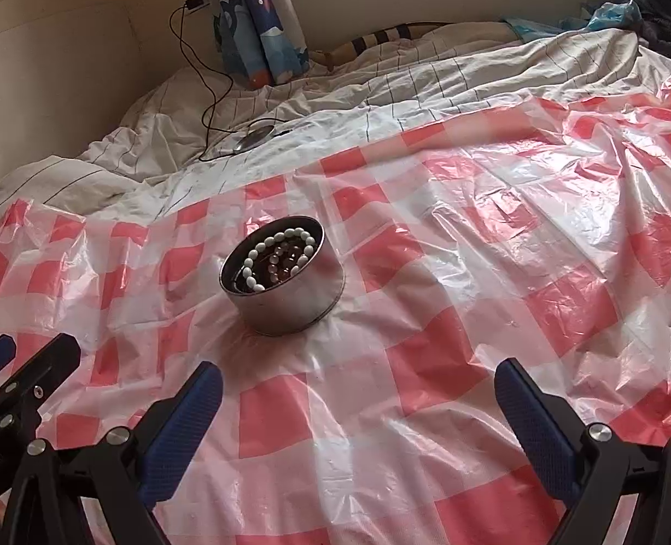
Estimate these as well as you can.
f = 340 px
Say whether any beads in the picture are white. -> Yes, some are white.
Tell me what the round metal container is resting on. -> A red and white checkered plastic sheet
Tell me the depth offset from point x=589, y=312 to point x=564, y=141. (in cm) No need to be exact. Digits only. -> 14
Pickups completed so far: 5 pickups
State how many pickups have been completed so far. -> 5 pickups have been completed so far.
What's the distance to point x=339, y=354 from the camera position in cm? No need to be exact. Digits only. -> 23
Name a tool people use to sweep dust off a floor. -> A broom
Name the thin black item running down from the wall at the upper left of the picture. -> It is a black cable.
For this image, determine the depth of the tin at x=284, y=301. (in cm) No need to be exact. Digits only. -> 24
